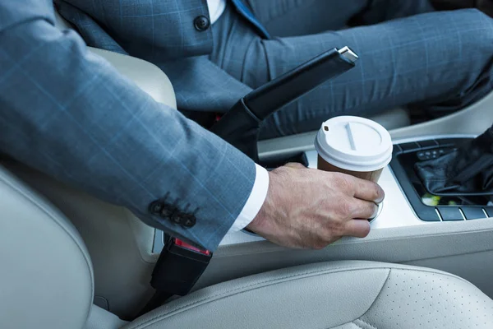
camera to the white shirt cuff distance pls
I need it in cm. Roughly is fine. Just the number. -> 83
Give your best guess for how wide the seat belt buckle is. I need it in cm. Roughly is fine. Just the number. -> 5
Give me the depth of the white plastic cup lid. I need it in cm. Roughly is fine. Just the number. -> 89
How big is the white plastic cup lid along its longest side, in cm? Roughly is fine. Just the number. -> 9
